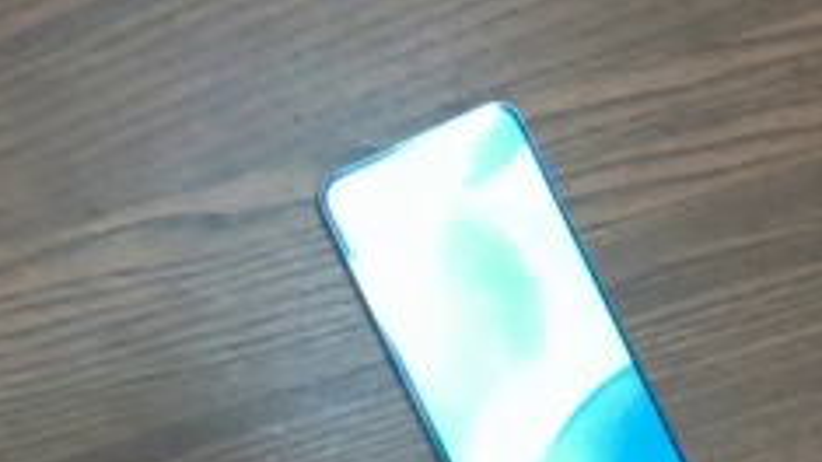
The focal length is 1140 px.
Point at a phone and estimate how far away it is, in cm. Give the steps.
Pixel: (449, 222)
Opposite edges: (412, 397), (605, 305)
Size in the image = √((605 - 412)² + (397 - 305)²) = 214 px
Real size ≈ 7.3 cm
Distance from the camera = focal length × real size / size in the image = 1140 × 7.3 / 214 = 38.9 cm
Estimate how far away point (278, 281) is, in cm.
38.2
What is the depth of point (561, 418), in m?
0.386
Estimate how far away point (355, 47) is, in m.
0.391
